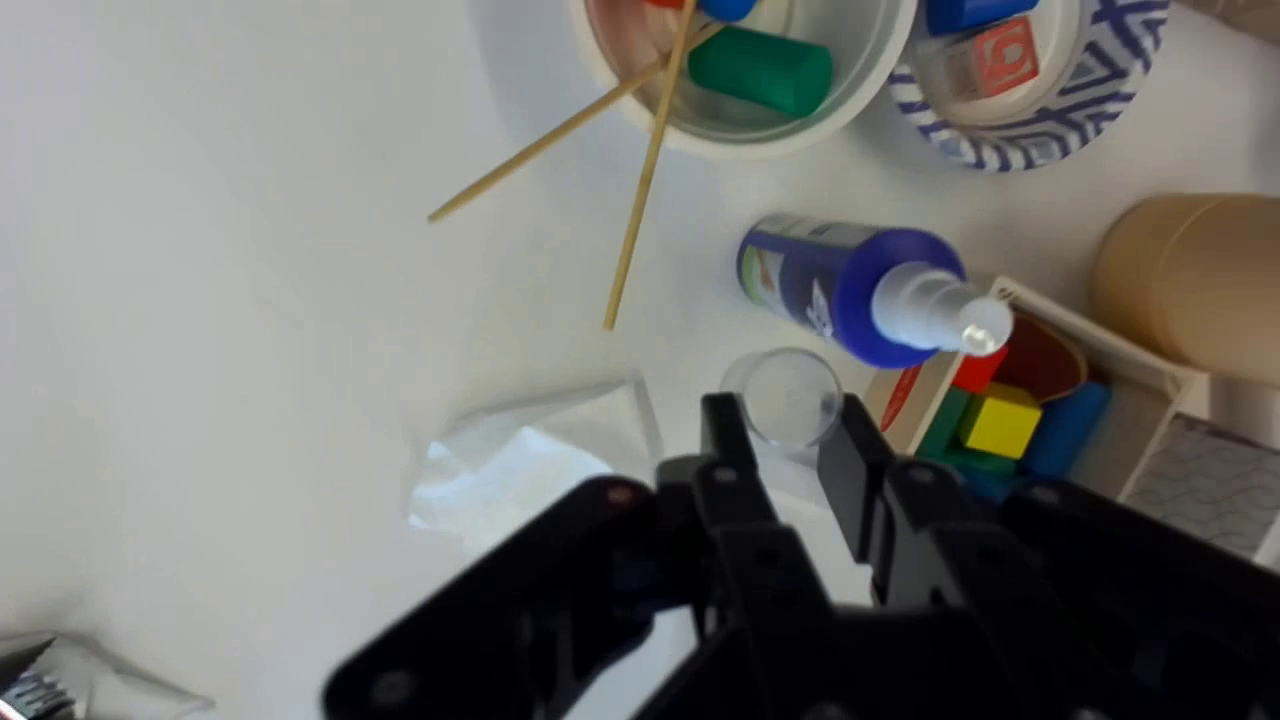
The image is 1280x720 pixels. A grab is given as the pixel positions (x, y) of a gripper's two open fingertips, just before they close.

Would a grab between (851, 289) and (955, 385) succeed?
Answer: Yes

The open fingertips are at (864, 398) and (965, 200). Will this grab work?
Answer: Yes

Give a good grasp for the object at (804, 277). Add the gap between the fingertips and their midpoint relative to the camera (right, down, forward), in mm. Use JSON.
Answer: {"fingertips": [[890, 384], [976, 234]], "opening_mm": 56, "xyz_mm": [96, -17, 244]}

